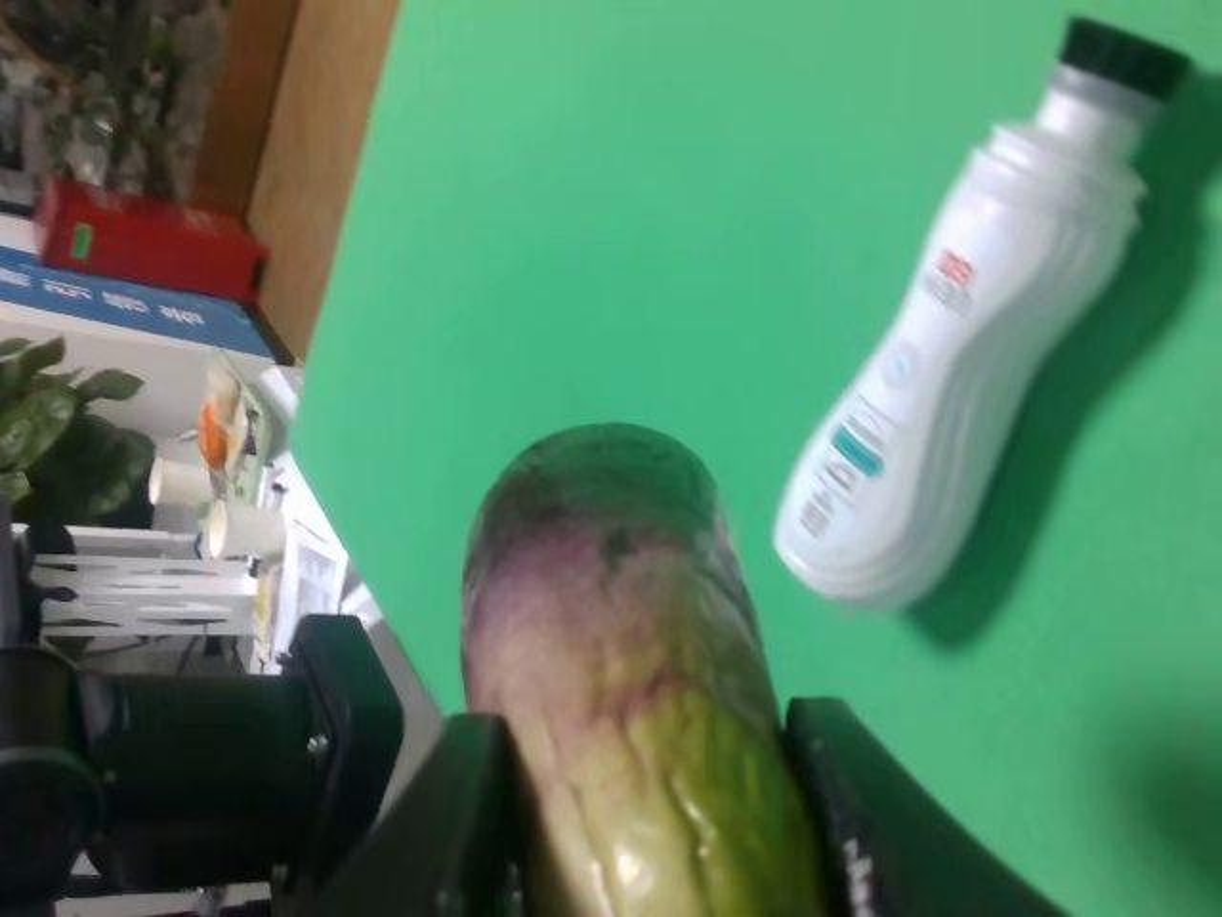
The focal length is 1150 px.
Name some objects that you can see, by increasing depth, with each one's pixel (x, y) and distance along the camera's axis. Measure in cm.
white plastic bottle: [884, 495]; 27.4 cm
white paper cup: [231, 530]; 135.4 cm
white paper cup: [170, 482]; 161.4 cm
green potted plant: [62, 463]; 208.4 cm
blue book: [174, 310]; 268.8 cm
red box: [94, 230]; 275.6 cm

